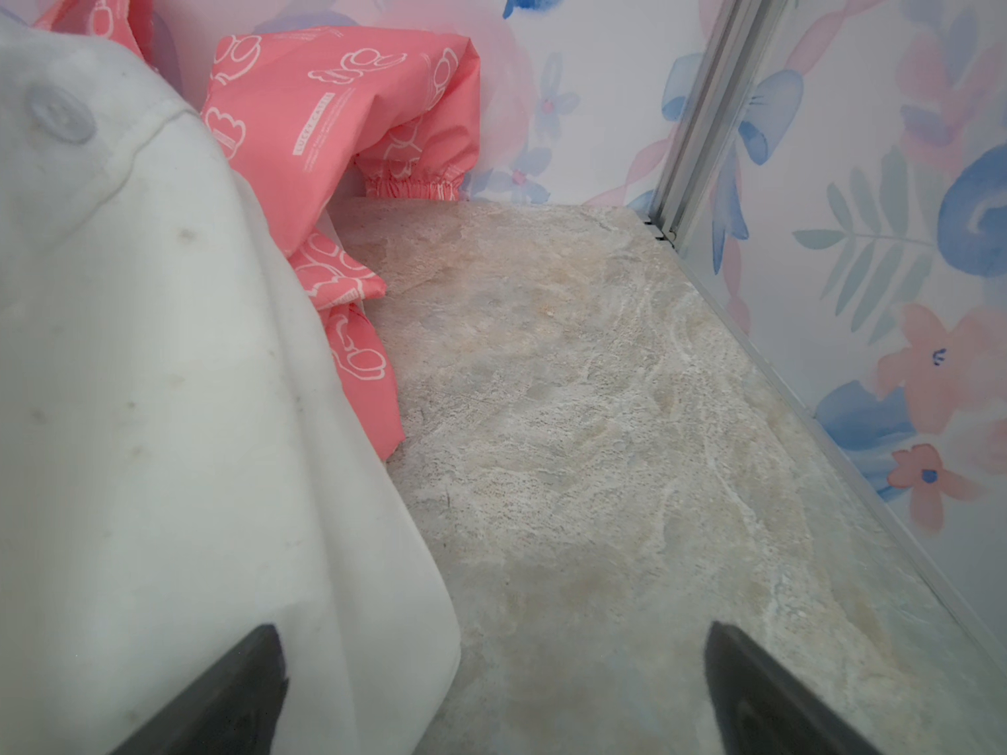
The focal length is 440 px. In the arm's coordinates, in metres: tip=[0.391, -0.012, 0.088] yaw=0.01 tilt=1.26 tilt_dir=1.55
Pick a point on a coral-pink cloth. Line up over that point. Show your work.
Coral-pink cloth: pixel (320, 97)
Spot straight below the gripper: (465, 733)
Gap right in the image ≈ -0.095 m
Gap up in the image ≈ 0.236 m
Image right, in the arm's axes = (cos(yaw), sin(yaw)) = (cos(0.01), sin(0.01)) = (1.000, 0.010)
Image up, in the arm's axes = (-sin(yaw), cos(yaw)) = (-0.010, 1.000)
Move = gap right × image right + gap up × image up = -0.095 × (1.000, 0.010) + 0.236 × (-0.010, 1.000) = (-0.097, 0.235) m
Target = tip + move = (0.391, -0.012) + (-0.097, 0.235) = (0.294, 0.223) m
Length of the move = √((-0.097)² + 0.235²) = 0.254 m
Lined up before moving (within 0.02 m)? 0.254 ≥ 0.02, so no
